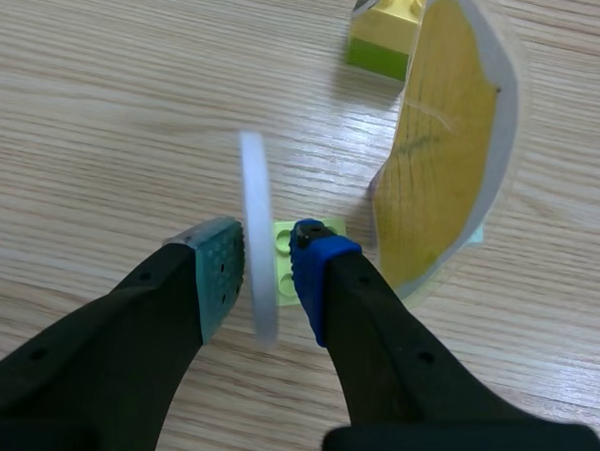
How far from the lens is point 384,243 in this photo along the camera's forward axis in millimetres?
159

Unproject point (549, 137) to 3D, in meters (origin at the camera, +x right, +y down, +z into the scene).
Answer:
(0.135, -0.047, 0.208)

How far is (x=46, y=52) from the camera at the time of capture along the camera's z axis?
0.196 meters

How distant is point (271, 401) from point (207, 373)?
1.22 inches

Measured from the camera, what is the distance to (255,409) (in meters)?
0.172

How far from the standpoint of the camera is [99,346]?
65 millimetres

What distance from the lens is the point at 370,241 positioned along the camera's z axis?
0.621 ft

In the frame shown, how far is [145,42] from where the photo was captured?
0.659ft

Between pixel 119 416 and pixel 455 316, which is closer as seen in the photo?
pixel 119 416

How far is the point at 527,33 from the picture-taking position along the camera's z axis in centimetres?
21.5

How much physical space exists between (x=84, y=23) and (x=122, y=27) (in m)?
0.019

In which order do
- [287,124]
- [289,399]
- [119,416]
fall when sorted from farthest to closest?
[287,124]
[289,399]
[119,416]

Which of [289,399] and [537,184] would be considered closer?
[289,399]

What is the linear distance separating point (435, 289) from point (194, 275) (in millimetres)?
128

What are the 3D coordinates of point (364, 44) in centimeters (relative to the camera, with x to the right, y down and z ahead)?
(3.0, -8.5, 18.2)

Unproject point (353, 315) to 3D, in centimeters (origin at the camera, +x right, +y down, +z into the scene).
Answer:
(1.2, 1.9, 8.5)

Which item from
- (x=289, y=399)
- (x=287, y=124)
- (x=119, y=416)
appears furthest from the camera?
(x=287, y=124)

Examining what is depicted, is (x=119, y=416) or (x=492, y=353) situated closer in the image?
(x=119, y=416)

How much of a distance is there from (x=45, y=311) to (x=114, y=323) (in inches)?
5.22

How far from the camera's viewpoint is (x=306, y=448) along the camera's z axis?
0.560ft

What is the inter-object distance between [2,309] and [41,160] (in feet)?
0.229

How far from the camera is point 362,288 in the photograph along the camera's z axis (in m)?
0.087

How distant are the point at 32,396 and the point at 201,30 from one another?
0.649 ft
